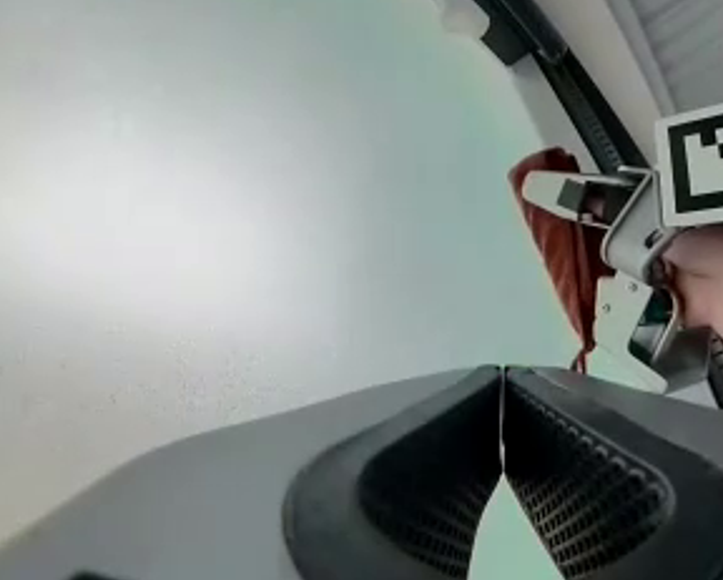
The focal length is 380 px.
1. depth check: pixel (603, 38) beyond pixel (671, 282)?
yes
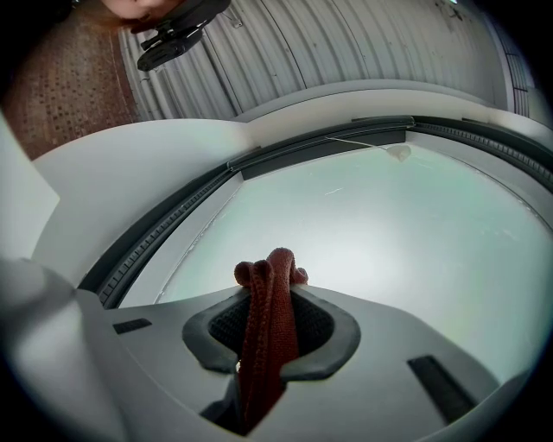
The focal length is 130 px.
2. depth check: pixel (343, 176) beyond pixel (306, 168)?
no
